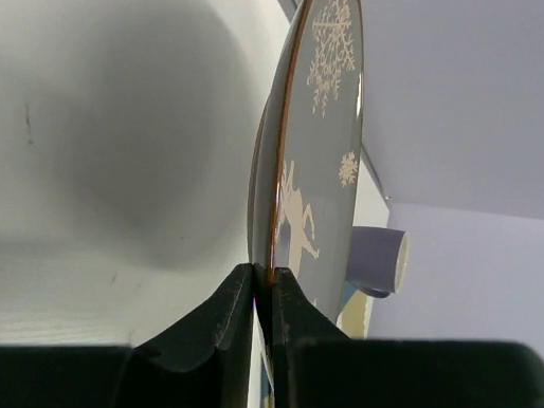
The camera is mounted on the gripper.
The distance from the camera to the surface at (31,130) minus the distance to the surface at (119,365) comes out to 12.8 cm.
